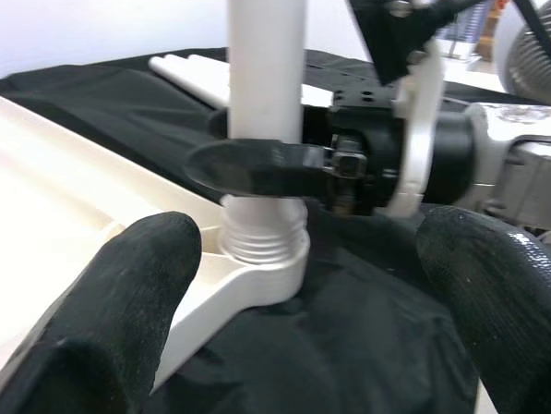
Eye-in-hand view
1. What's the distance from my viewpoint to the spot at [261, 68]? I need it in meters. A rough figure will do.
0.17 m
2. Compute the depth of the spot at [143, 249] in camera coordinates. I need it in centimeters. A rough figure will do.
7 cm
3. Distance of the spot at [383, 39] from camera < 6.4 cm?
No
